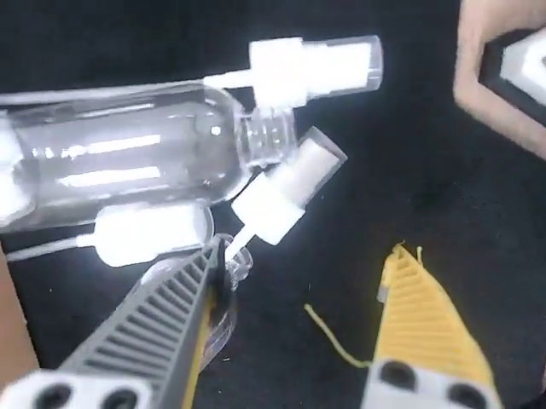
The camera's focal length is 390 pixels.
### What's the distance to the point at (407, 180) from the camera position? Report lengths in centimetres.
15.6 cm.

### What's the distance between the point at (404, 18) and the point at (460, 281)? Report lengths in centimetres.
10.8 cm.

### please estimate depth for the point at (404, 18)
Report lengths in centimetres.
14.3 cm.

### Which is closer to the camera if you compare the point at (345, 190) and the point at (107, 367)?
The point at (107, 367).

